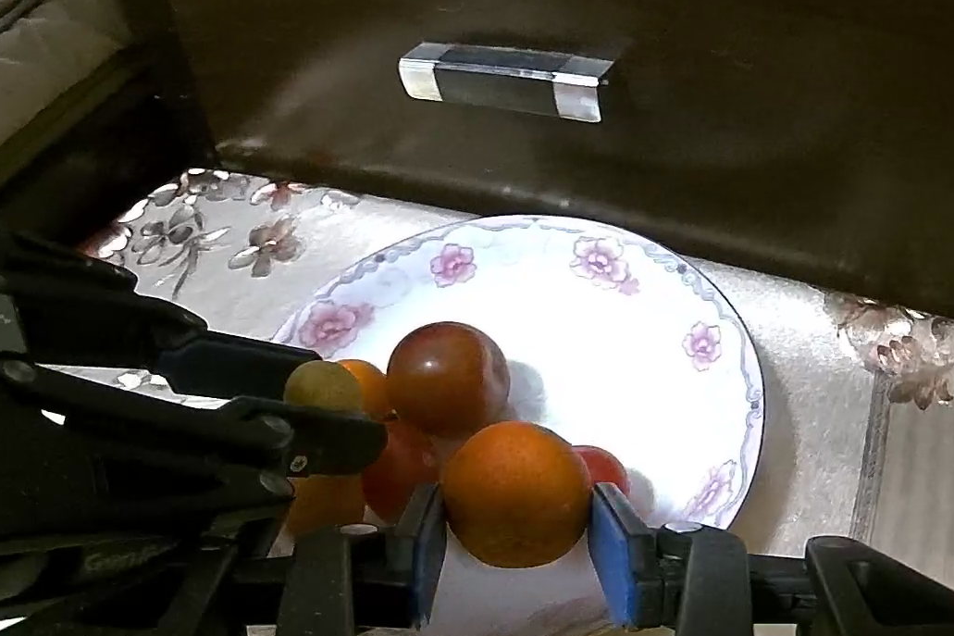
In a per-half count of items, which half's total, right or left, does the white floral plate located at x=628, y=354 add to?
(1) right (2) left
1
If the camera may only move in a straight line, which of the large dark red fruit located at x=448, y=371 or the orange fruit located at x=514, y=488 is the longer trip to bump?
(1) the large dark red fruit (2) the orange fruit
1
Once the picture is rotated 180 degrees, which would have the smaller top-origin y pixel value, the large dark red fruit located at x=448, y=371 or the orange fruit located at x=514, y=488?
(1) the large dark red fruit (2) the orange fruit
2
